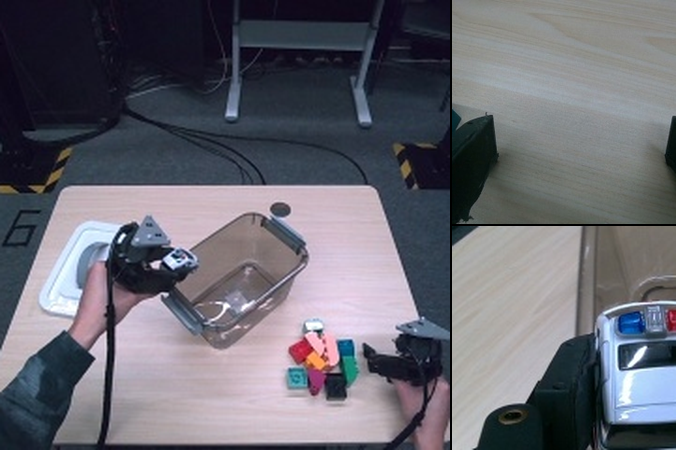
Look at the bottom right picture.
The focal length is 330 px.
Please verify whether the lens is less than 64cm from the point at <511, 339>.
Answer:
yes
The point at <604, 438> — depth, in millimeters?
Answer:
The camera is 87mm from the point at <604, 438>.
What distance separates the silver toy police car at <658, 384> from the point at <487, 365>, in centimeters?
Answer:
Roughly 27.1cm.
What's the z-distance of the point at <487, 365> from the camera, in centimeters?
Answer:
About 34.0cm from the camera.
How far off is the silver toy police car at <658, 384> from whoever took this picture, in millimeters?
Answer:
Maybe 87mm.
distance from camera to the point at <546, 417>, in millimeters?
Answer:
I'd estimate 77mm.
